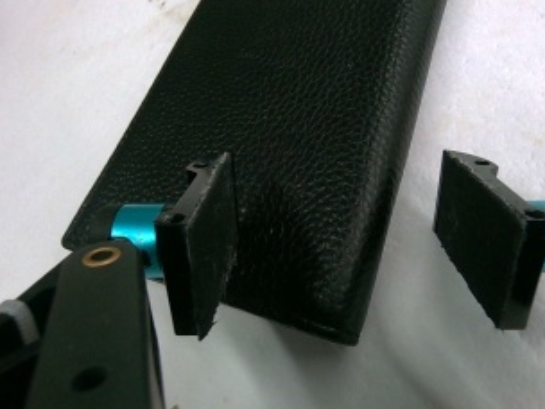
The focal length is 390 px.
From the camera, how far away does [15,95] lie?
21.4 cm

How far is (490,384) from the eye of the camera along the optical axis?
84mm

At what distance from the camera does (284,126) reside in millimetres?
113

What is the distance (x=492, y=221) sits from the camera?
73 mm

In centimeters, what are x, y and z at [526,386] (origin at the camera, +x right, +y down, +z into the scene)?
(5.6, 4.0, 8.1)

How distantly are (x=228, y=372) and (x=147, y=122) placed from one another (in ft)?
0.289

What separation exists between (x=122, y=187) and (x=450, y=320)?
0.103 metres

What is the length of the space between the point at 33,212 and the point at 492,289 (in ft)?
0.559

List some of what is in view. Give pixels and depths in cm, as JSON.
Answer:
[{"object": "case", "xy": [303, 122], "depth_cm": 11.3}]

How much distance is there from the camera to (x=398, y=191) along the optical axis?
4.40 inches

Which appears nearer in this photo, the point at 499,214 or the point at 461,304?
the point at 499,214

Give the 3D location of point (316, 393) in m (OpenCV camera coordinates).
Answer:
(0.011, 0.048, 0.098)

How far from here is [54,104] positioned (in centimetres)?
19.7

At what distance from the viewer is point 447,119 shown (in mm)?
116

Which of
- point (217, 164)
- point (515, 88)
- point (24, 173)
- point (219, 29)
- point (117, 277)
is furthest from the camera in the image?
point (24, 173)

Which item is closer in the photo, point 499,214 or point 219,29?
point 499,214

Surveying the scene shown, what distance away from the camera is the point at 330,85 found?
0.114 meters

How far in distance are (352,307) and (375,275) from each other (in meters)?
0.012
